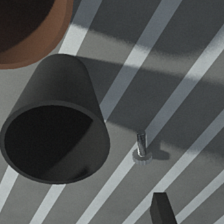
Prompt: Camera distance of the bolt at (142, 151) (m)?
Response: It's roughly 0.274 m from the lens.

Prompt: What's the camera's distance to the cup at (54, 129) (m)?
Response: 0.219 m or so.

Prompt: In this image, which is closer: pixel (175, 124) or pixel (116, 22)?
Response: It's pixel (116, 22).

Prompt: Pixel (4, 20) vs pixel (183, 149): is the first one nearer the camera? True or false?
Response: True.

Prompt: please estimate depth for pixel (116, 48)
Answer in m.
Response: Around 0.227 m.

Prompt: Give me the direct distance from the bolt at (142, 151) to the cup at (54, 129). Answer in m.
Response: Roughly 0.094 m in a straight line.

